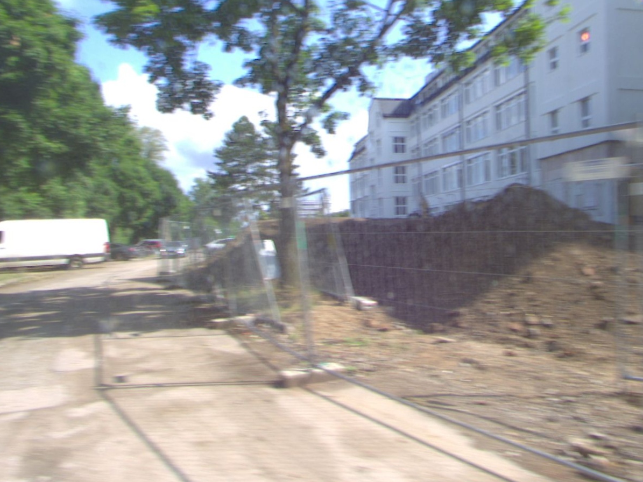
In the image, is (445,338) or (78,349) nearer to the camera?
(445,338)

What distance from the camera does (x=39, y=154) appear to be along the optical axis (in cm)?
1949

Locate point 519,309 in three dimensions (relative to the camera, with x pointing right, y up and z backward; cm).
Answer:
(287, -96, -738)

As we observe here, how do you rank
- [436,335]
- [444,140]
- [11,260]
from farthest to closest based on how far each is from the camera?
[444,140] > [11,260] > [436,335]

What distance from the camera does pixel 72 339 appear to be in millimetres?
8377

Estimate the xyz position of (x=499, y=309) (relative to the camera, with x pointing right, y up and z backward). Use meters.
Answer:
(2.61, -0.96, -7.52)

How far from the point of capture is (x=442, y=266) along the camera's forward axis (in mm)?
9084

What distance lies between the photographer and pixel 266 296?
10159 mm

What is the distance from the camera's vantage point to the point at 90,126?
68.9 ft

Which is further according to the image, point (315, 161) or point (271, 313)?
point (315, 161)

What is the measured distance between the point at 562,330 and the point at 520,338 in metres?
0.59

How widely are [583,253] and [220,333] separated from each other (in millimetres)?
5957

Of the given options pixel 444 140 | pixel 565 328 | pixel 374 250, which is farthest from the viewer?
pixel 444 140

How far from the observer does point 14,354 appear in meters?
7.31

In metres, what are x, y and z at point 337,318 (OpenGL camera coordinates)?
(0.27, -1.21, -8.63)

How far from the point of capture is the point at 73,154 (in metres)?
20.1

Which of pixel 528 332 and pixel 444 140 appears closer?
pixel 528 332

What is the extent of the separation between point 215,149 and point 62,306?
65581 millimetres

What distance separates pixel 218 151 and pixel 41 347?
70.2 m

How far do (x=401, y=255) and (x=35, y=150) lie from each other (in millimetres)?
18400

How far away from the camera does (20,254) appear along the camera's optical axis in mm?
28643

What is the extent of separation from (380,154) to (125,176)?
108ft

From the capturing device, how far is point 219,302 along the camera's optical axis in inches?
411
